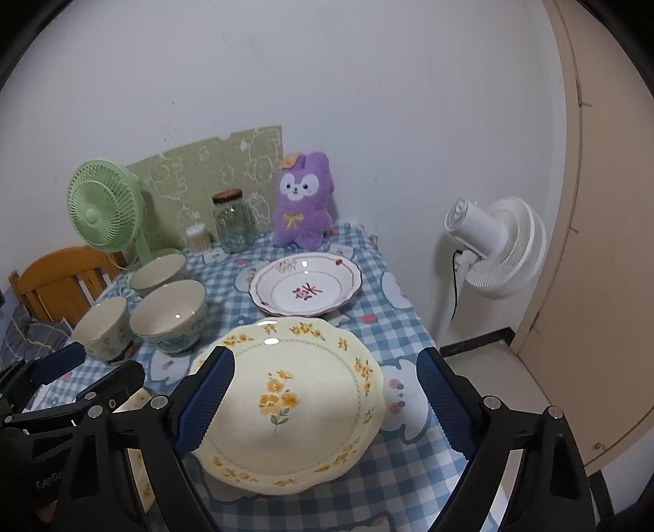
[request] Q: distance between the red-patterned plate at (307, 291) and the yellow-flowered plate at (294, 401)?
Options: 41 cm | 82 cm | 20 cm | 167 cm
[reply] 20 cm
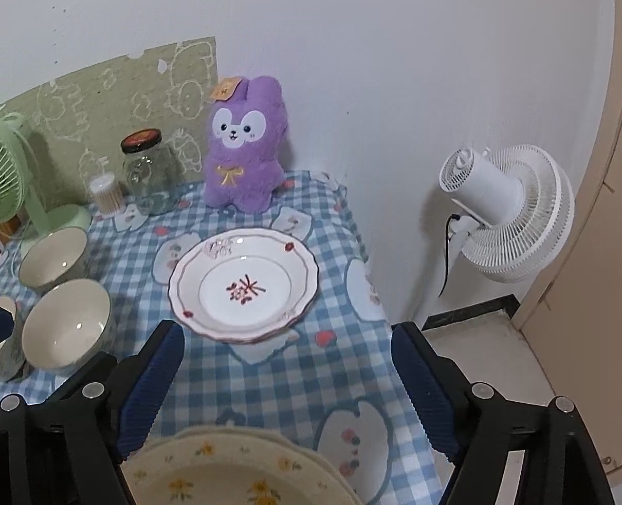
[request] Q: distance between the red flower at (244, 283) and the surface at (508, 470)?
Options: 109 cm | 77 cm
[reply] 109 cm
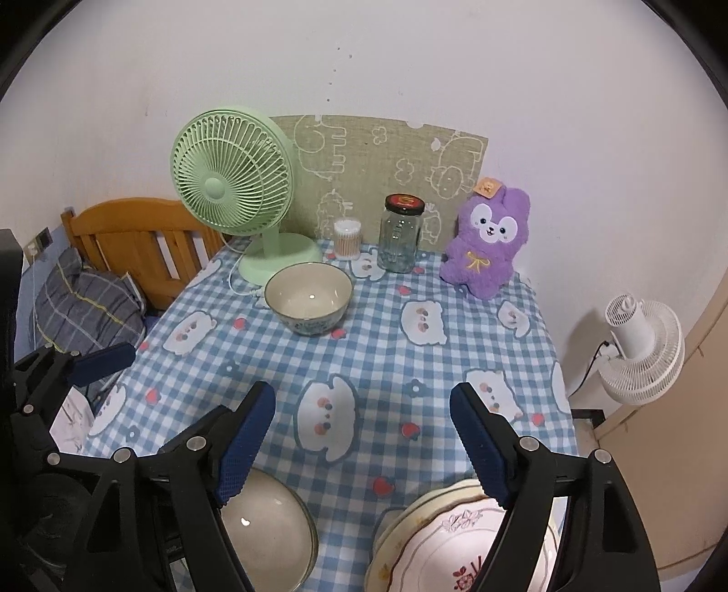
[request] Q: distance between the surface at (226, 461) and the surface at (221, 245)?
Options: 15 cm | 67 cm | 32 cm
[reply] 67 cm
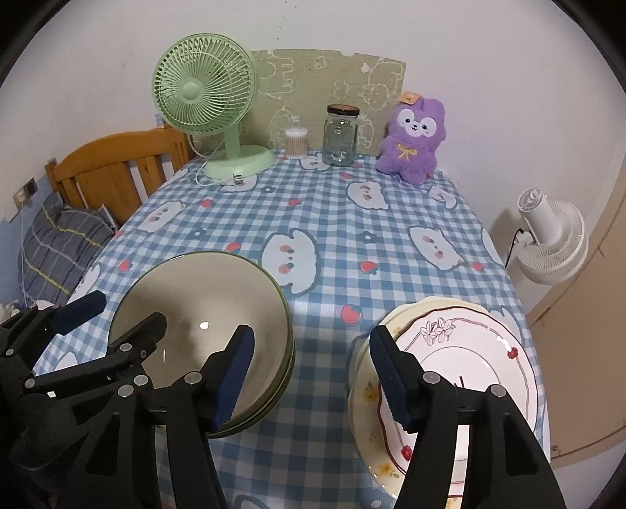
[request] Q: distance between the surface at (184, 385) and the surface at (464, 395)?
Options: 92 cm | 44 cm | 10 cm | 21 cm
[reply] 10 cm
